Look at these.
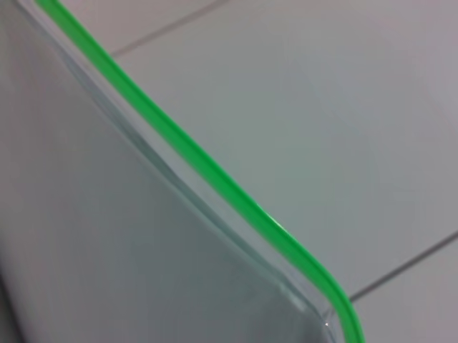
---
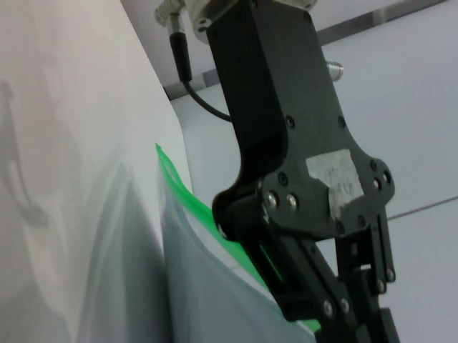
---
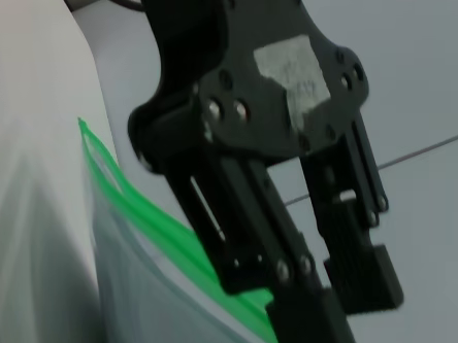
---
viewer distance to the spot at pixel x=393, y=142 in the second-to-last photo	64.6 centimeters
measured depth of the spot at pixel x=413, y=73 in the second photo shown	71.1 centimeters
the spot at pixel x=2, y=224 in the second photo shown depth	17.3 centimeters
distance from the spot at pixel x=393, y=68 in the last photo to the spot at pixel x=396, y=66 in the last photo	0.3 centimeters
